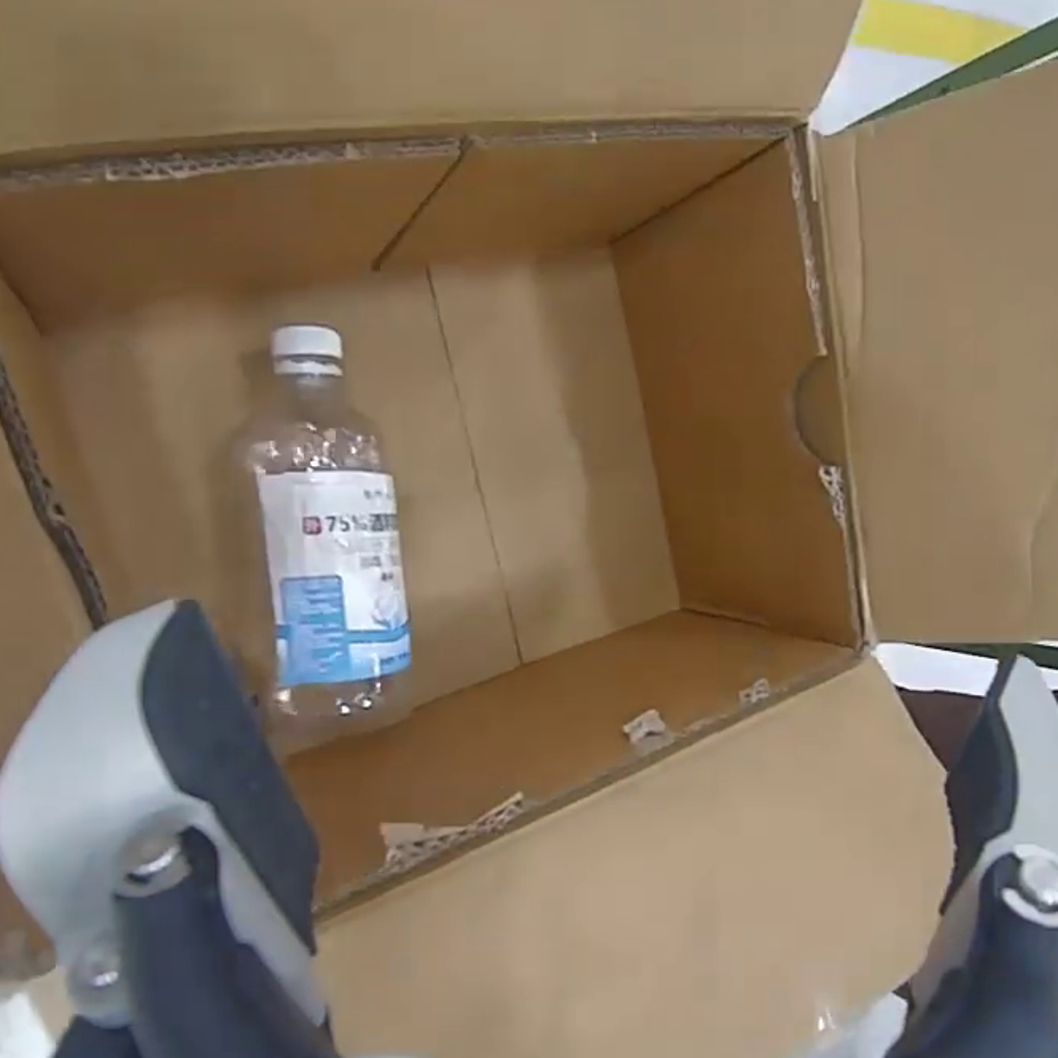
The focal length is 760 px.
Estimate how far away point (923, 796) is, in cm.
33.9
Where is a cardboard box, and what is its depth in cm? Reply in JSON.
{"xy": [723, 400], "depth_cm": 39.6}
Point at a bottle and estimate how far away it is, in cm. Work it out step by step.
Location: (312, 458)
Edges: (263, 542), (397, 529)
Apparent size = √((397 − 263)² + (542 − 529)²) = 135 px
Actual size ≈ 5.8 cm
Depth = focal length × actual size ÷ apparent size = 760 × 5.8 ÷ 135 = 32.7 cm
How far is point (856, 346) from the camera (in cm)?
33.0
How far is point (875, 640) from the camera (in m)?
0.369
